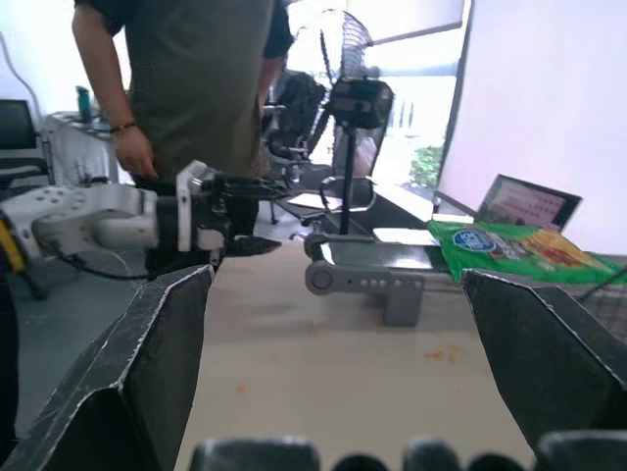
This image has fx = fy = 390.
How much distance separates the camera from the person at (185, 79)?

0.906 meters

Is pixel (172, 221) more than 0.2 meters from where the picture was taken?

Yes

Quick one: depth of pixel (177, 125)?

0.922 meters

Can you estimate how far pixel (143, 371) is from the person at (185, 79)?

0.965 meters

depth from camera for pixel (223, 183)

0.417 meters

